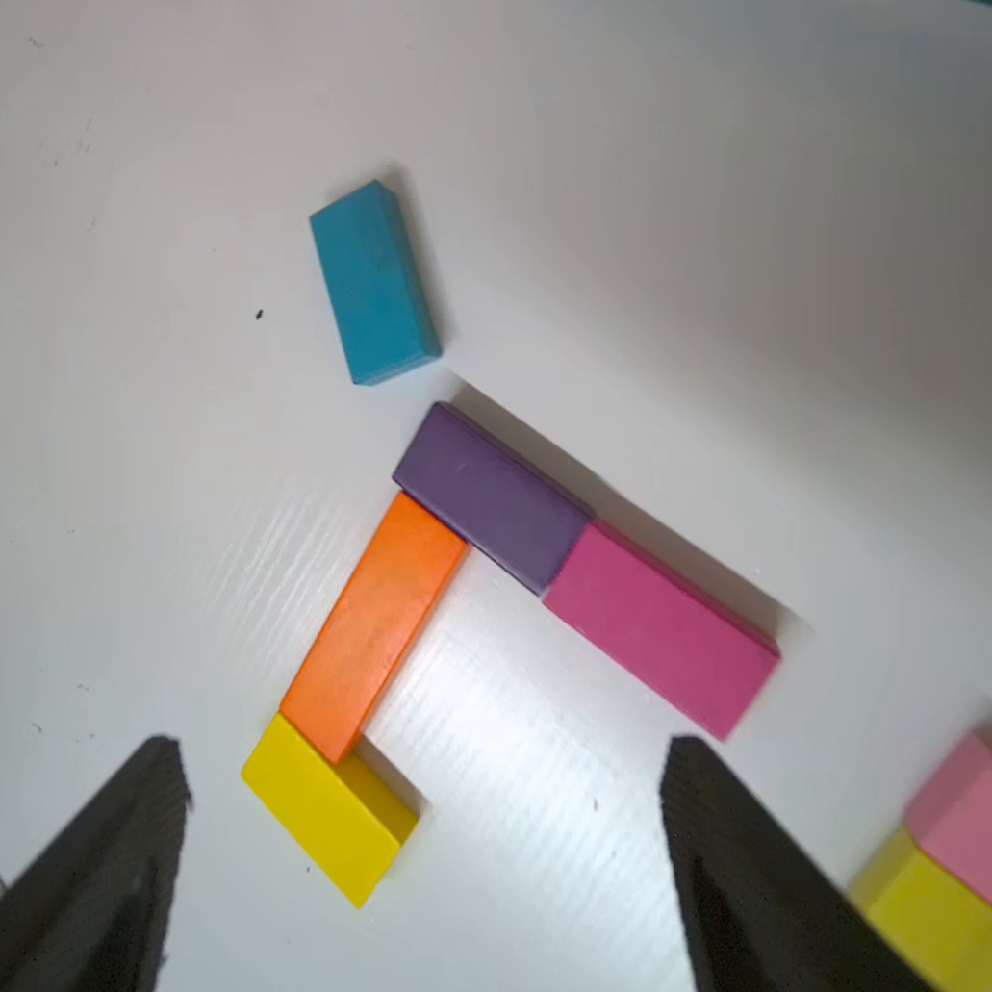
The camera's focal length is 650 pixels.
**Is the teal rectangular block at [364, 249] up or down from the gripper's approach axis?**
up

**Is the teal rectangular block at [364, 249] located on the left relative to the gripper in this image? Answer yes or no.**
yes

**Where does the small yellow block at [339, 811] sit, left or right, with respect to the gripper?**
left

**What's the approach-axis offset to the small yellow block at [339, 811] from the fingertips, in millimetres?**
79 millimetres

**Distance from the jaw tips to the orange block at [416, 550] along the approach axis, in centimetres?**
10.8 centimetres

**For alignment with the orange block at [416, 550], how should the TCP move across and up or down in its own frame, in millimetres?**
right 2 millimetres, down 42 millimetres

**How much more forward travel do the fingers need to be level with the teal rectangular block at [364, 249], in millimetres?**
156 millimetres

